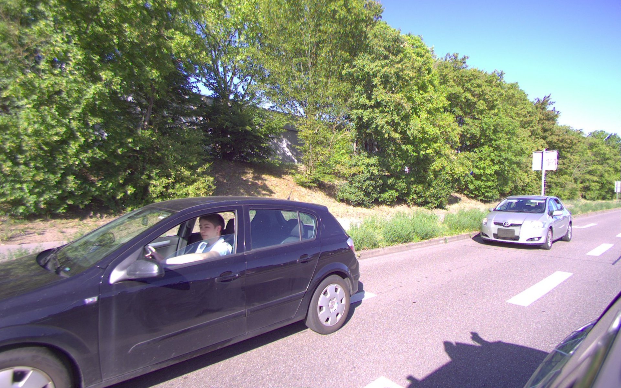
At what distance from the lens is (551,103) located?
34.9 meters

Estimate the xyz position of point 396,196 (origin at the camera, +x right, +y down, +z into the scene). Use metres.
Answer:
(5.35, 0.37, 19.02)

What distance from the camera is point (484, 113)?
24807 mm

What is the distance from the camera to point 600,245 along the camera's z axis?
9464mm

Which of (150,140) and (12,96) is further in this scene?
(150,140)

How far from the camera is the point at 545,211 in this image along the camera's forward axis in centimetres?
936

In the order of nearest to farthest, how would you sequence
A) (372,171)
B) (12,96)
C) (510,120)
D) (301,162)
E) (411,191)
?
1. (12,96)
2. (372,171)
3. (411,191)
4. (301,162)
5. (510,120)

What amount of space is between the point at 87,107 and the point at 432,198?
16771mm

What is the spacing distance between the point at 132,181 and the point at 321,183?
31.0ft

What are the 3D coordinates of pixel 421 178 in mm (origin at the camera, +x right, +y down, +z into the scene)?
(6750, -663, 18733)

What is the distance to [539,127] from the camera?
31.6 m

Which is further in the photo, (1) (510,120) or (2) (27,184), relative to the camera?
(1) (510,120)

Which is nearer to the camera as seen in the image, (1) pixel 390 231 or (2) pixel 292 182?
(1) pixel 390 231

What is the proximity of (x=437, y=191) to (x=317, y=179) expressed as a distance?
7.42 m

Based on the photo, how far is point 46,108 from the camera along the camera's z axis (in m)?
7.67

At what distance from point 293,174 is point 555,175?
109 ft

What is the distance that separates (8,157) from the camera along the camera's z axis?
712 centimetres

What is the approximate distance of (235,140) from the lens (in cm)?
1489

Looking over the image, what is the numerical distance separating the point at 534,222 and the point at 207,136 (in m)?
11.7

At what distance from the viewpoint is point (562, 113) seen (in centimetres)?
3487

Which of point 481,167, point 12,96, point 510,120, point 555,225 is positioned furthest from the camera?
point 481,167

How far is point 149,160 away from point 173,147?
47.7 inches

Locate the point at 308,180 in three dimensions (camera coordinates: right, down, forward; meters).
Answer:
(0.08, -0.47, 15.62)
